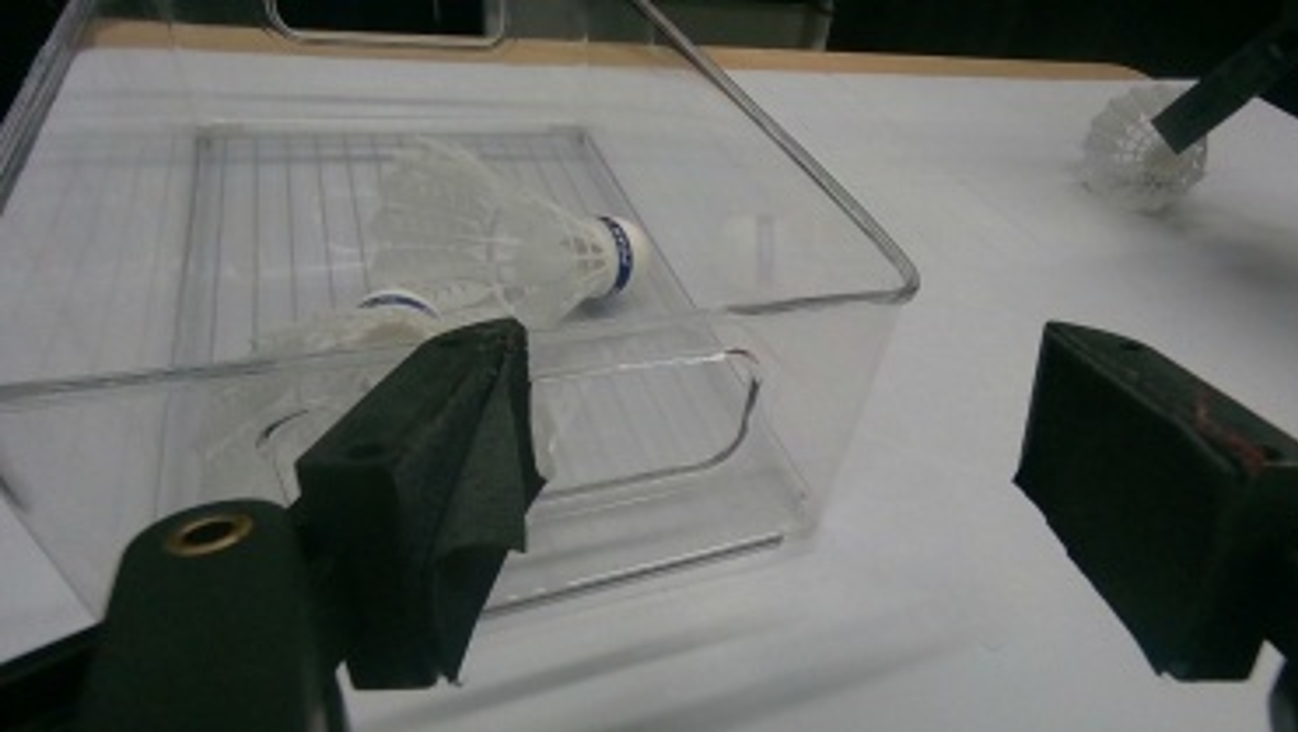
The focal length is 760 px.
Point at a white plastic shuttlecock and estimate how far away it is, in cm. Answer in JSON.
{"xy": [1135, 169], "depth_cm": 41.6}
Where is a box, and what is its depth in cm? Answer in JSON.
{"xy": [215, 127], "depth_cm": 30.4}
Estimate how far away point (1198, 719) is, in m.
0.183
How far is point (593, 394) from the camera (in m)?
0.137
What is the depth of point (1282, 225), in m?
0.440
